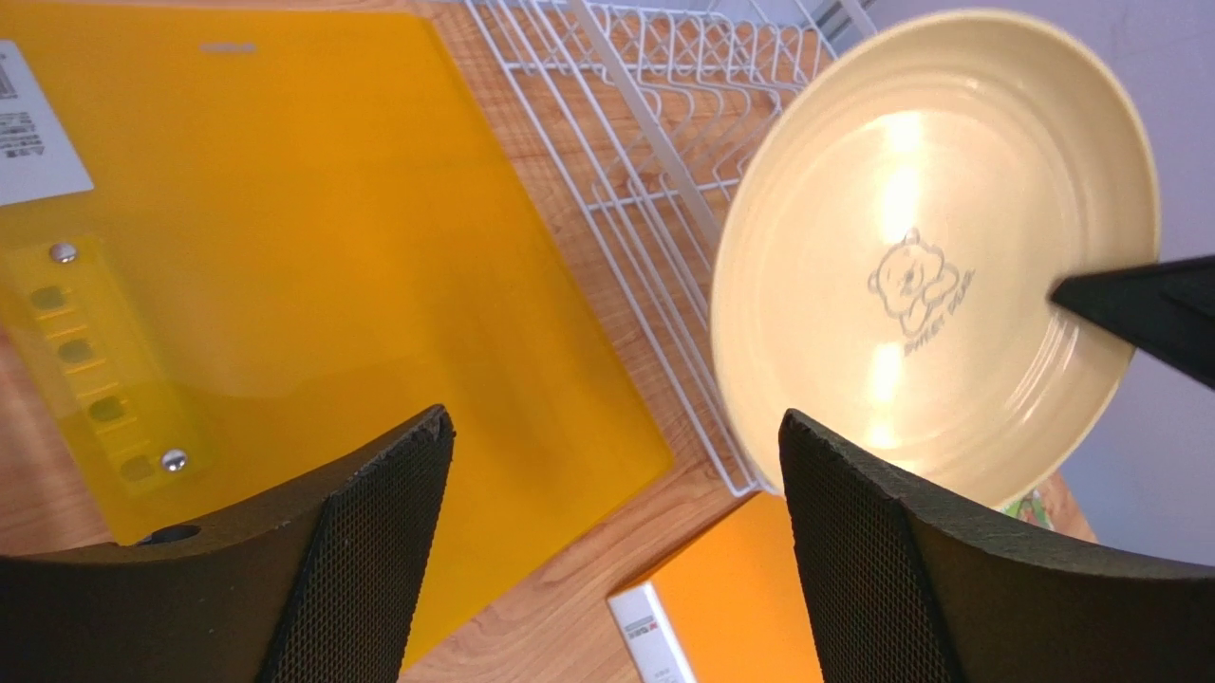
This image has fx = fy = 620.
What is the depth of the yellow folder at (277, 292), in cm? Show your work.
Physical size ≈ 24.4 cm
Opposite edges: (54, 416), (509, 164)
Size in the image = √((509 − 54)² + (416 − 164)²) = 520 px
Depth = focal length × physical size / size in the image = 620 × 24.4 / 520 = 29.1 cm
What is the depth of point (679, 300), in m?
0.414
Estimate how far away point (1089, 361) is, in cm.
26.6
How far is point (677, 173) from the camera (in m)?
0.296
